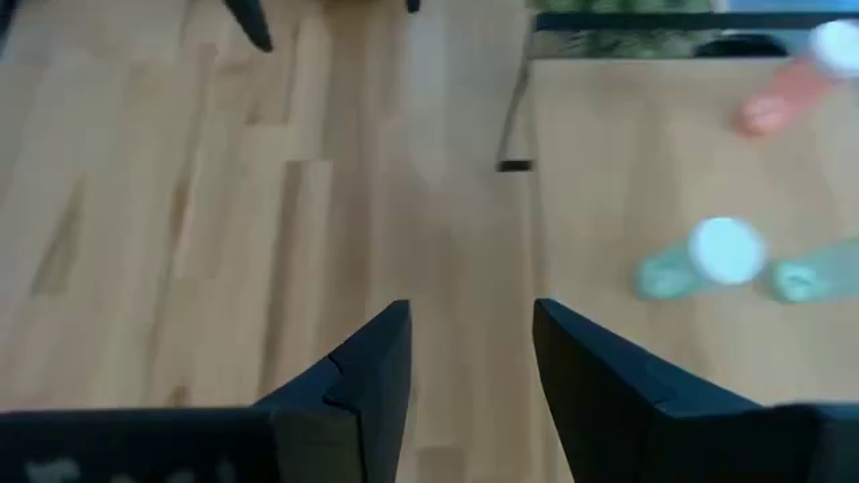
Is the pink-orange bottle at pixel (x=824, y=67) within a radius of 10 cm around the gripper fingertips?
No

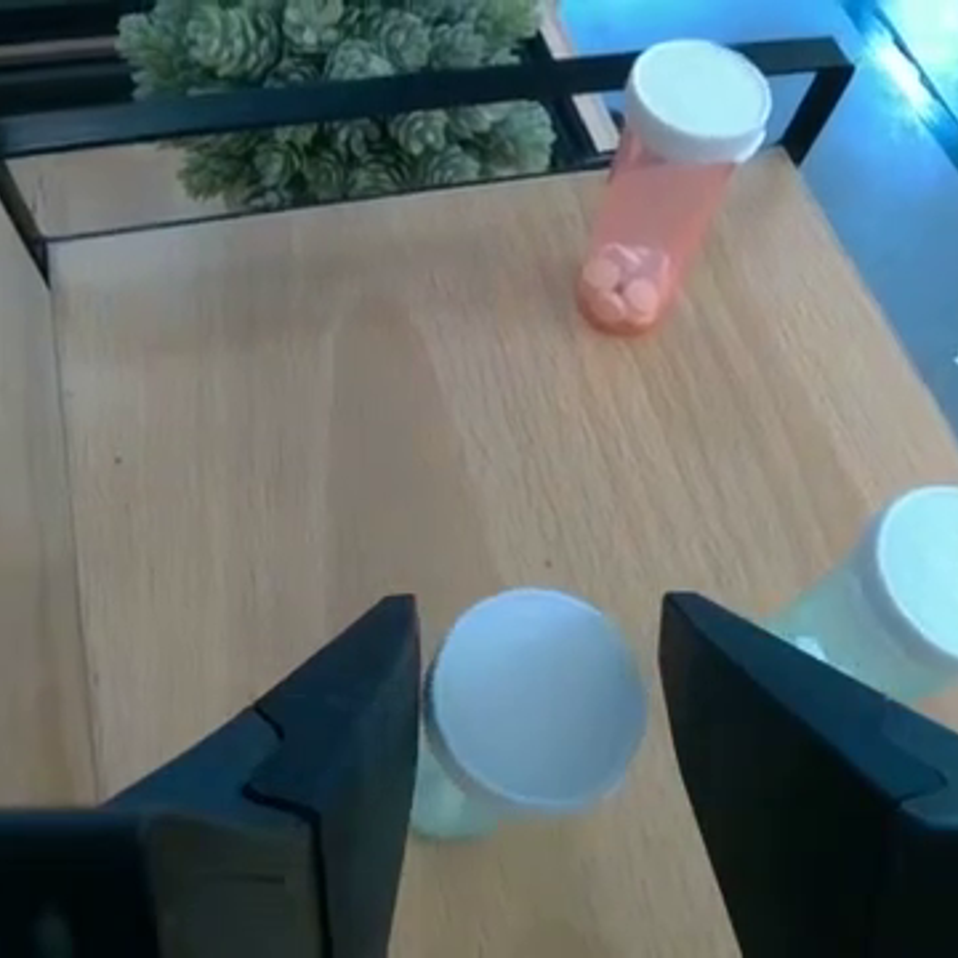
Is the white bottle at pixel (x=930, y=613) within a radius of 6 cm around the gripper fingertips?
Yes

